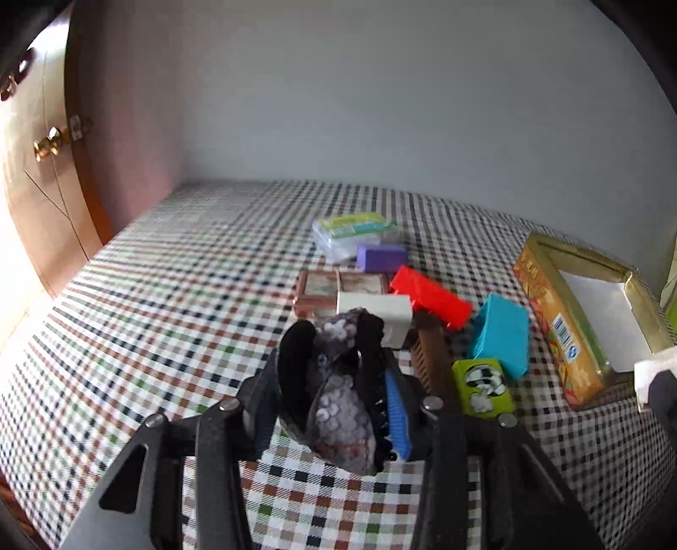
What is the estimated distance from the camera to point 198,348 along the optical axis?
172mm

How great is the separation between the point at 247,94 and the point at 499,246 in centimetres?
46.0

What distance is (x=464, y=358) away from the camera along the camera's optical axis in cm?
17.3

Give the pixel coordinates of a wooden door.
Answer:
(37, 204)

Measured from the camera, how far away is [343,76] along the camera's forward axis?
299mm

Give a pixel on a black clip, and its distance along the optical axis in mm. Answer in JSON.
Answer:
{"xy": [343, 406], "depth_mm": 84}

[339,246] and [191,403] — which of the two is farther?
[339,246]

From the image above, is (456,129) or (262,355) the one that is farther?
(456,129)

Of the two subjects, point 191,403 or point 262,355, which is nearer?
point 191,403

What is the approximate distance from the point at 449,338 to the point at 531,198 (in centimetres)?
38.7

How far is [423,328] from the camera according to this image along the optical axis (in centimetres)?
16.4

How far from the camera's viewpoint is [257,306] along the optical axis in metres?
0.206

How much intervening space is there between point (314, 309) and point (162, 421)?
138 millimetres

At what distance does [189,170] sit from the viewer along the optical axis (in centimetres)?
43.6

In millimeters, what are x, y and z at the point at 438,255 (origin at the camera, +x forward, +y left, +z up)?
(272, -119, 37)

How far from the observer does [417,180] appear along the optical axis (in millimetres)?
393

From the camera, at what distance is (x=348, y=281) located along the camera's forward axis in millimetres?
207

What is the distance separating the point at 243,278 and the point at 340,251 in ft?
0.309

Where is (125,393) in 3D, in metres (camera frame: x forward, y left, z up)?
(0.134, 0.151, -0.077)
